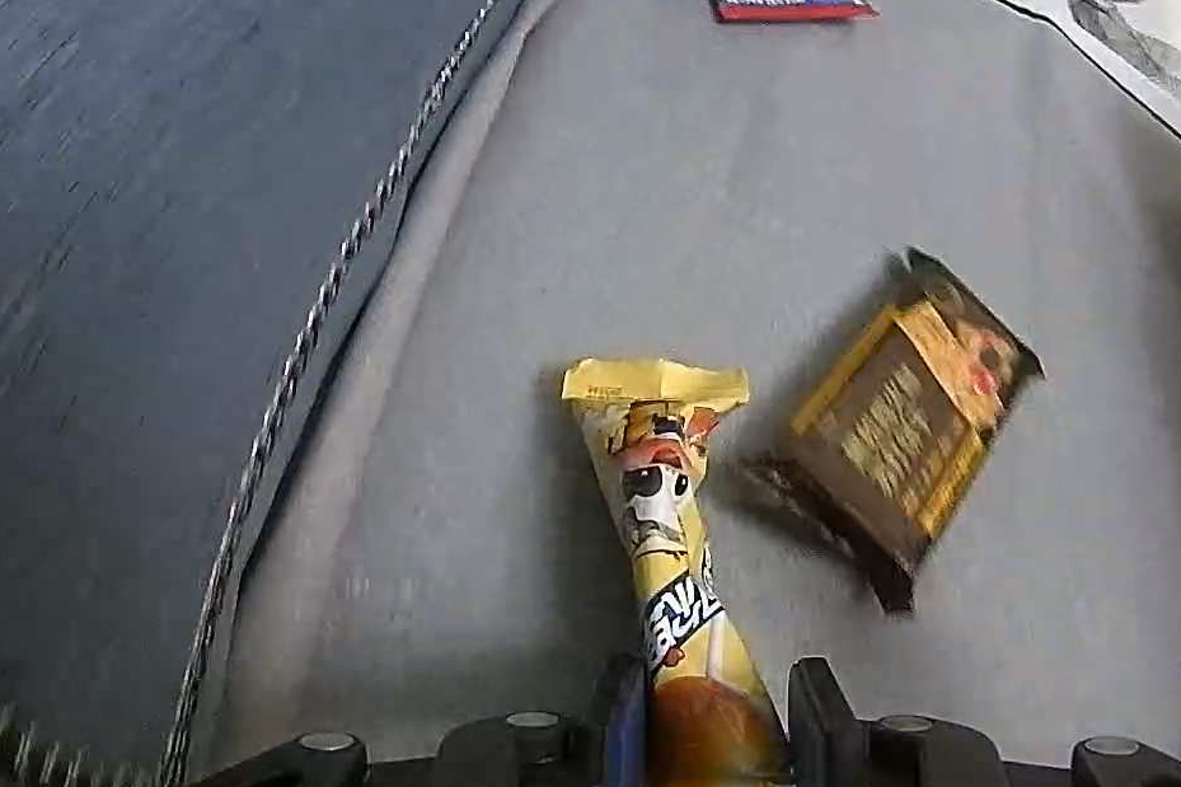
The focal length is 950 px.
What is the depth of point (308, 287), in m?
0.153
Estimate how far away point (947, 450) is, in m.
0.234
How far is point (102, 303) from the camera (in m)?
0.080
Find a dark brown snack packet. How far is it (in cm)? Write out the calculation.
Position in the image: (880, 454)
Opposite edges: (830, 371), (971, 480)
Apparent size = sqrt((971 - 830)**2 + (480 - 371)**2) = 178 px
Physical size ~ 4.5 cm
Distance = focal length * physical size / apparent size = 950 * 4.5 / 178 = 24.0 cm
